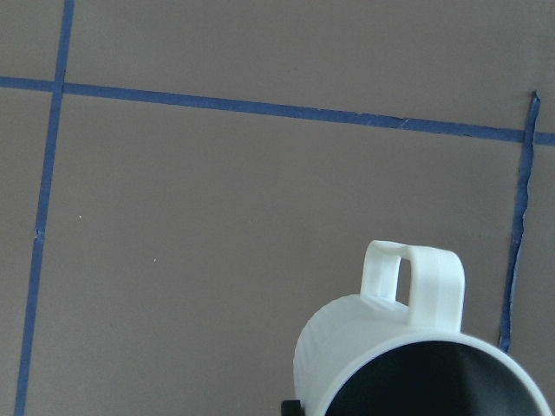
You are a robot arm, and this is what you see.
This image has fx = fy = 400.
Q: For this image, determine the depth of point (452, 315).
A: Approximately 17.5 centimetres
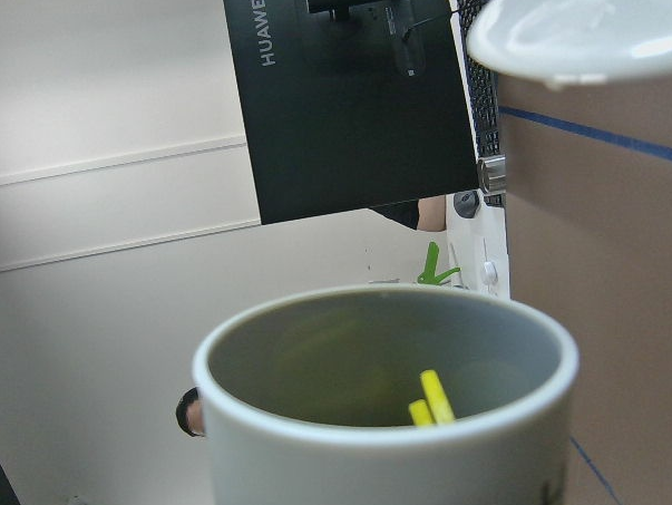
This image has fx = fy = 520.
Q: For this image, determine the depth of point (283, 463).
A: Approximately 9.6 centimetres
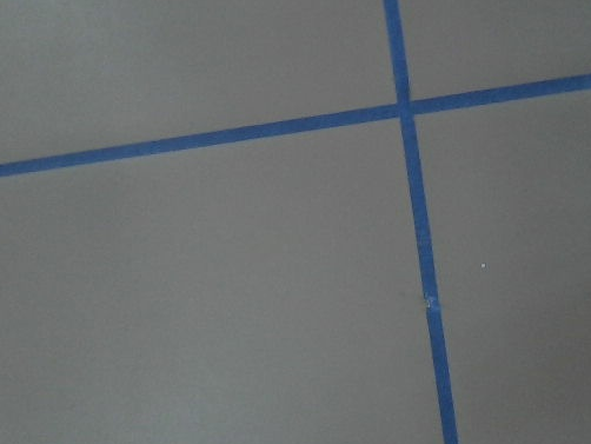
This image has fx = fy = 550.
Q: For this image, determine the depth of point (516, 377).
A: Approximately 36.9 centimetres
